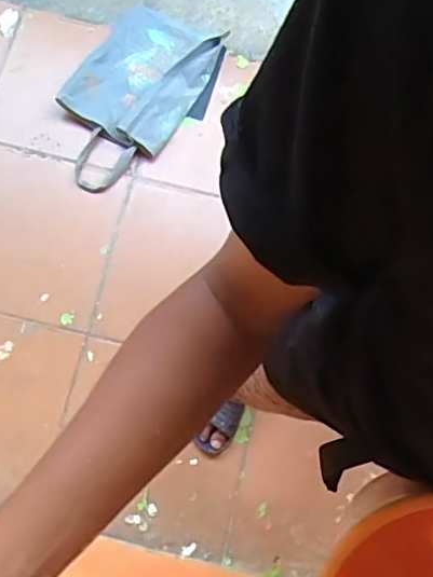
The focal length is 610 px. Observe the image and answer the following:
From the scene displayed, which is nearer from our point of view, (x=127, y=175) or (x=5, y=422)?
(x=5, y=422)

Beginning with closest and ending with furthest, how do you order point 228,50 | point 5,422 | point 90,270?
point 5,422 → point 90,270 → point 228,50

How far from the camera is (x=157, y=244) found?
4.929ft

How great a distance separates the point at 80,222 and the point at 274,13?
2.937ft

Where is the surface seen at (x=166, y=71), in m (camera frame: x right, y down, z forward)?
(-0.131, -0.572, 1.588)

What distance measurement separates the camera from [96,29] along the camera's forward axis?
1621 millimetres

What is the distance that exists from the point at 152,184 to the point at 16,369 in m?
0.540

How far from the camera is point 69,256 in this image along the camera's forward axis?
147.7 centimetres

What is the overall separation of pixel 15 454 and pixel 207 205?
2.385 ft

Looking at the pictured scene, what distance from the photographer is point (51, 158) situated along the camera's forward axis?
4.899ft

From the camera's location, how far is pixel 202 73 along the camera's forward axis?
62.48 inches

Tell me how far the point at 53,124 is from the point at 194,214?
415 millimetres

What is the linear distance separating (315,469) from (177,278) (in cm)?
54.4

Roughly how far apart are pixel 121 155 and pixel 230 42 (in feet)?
1.515

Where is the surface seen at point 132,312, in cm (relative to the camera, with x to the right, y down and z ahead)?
(-20.1, 5.5, 146.1)

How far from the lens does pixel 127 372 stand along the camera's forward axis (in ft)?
1.298

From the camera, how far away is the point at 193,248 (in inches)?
60.81

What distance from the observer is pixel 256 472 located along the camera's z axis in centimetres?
134.7

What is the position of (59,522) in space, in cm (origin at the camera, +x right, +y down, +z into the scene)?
(-9.1, 13.6, 36.3)

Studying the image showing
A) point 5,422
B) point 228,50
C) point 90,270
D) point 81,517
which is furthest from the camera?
point 228,50

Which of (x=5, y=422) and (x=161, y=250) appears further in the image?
(x=161, y=250)

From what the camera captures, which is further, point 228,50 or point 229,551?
point 228,50

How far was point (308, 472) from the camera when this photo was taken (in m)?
1.367
